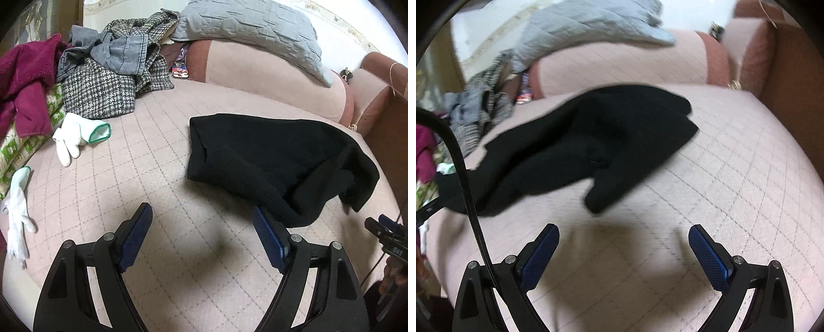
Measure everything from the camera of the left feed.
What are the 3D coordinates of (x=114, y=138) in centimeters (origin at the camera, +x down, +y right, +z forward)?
(-5.2, -16.2, 25.6)

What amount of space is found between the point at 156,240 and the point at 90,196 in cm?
11.0

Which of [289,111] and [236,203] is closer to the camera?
[236,203]

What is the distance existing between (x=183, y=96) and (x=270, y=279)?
43.9 centimetres

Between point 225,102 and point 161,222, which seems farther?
point 225,102

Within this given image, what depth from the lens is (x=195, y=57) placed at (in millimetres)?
505

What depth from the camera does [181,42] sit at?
484mm

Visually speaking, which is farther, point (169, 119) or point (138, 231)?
point (169, 119)

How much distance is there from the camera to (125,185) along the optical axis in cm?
19.1

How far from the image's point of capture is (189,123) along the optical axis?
288 mm

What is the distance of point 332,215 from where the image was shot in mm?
186

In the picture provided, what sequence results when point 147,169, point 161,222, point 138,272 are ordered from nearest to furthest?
point 138,272
point 161,222
point 147,169

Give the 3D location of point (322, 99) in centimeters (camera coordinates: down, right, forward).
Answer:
(-27.0, 49.3, 45.7)

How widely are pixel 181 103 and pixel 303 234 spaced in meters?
0.376

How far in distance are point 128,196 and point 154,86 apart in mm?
374

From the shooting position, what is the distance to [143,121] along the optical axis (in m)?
0.301

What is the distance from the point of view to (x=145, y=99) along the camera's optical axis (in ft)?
1.228

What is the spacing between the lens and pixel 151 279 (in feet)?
0.384

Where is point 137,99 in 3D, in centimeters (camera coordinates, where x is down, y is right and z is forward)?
(-18.6, -18.0, 37.9)

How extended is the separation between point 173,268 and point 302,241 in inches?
4.73

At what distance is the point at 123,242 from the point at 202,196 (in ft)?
0.438

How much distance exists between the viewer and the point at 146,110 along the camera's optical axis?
33.5 cm

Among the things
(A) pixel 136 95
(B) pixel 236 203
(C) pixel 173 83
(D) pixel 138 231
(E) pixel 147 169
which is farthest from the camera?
(C) pixel 173 83
